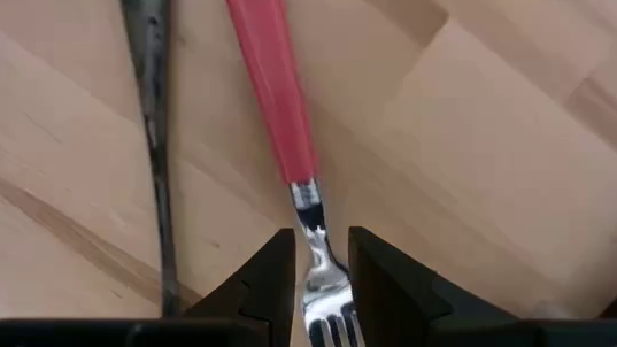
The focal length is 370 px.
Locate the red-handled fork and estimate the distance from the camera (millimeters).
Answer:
(269, 77), 117 millimeters

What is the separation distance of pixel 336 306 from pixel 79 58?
0.417ft

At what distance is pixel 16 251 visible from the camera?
0.136m

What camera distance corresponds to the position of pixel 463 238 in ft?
0.450

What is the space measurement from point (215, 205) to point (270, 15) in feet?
0.220

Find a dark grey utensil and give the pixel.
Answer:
(155,117)

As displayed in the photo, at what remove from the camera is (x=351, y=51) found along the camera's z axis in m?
0.126

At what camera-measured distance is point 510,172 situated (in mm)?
133

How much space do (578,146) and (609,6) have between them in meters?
0.045

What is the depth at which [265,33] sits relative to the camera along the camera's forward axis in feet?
0.378

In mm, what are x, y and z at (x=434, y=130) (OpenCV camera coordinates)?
(43, -15, 130)

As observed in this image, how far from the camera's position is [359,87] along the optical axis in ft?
0.419

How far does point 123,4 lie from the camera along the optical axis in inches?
4.69

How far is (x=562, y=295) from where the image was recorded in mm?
141

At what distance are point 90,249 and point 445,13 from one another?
0.499ft

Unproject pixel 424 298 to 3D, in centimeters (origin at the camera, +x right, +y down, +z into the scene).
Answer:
(2.0, 2.2, 6.7)
